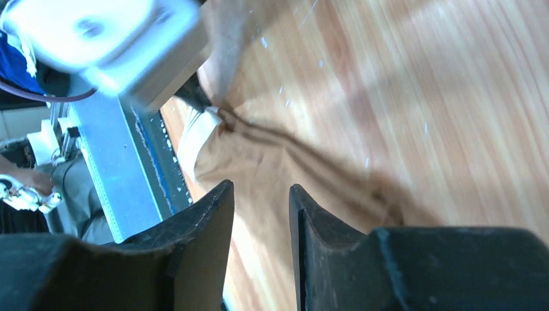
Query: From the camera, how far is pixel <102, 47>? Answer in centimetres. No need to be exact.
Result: 9 cm.
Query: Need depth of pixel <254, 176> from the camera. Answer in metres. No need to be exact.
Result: 0.24 m.
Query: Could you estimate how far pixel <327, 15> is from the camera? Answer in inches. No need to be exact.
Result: 7 in.
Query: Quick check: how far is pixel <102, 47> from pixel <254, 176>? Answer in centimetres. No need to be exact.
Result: 17 cm.
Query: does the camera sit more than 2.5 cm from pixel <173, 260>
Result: Yes.
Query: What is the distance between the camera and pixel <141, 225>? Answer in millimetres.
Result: 556 mm.
